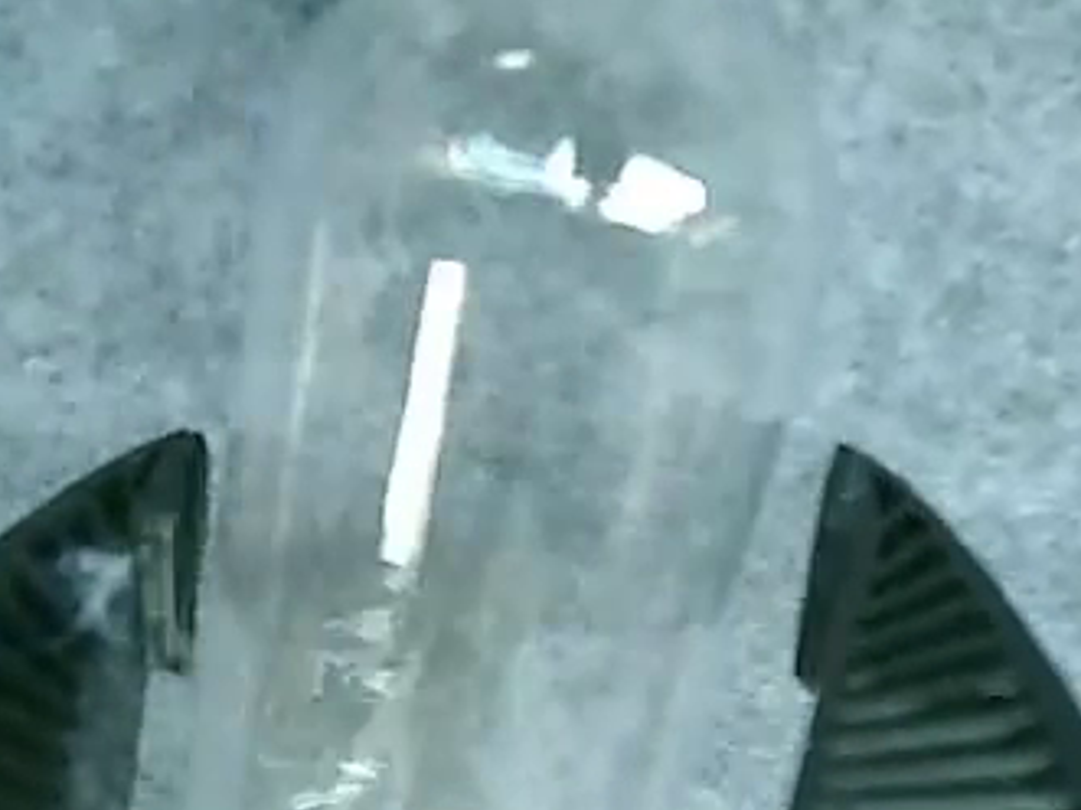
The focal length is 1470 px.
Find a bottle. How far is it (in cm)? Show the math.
Position in the image: (537, 236)
Endpoints: (245, 338), (781, 417)
Size in pixels = √((781 − 245)² + (417 − 338)²) = 542 px
Real size ≈ 4.8 cm
Depth = focal length × real size ÷ size in pixels = 1470 × 4.8 ÷ 542 = 13.0 cm
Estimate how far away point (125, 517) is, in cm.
11.1
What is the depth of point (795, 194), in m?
0.126
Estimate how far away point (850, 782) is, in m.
0.086
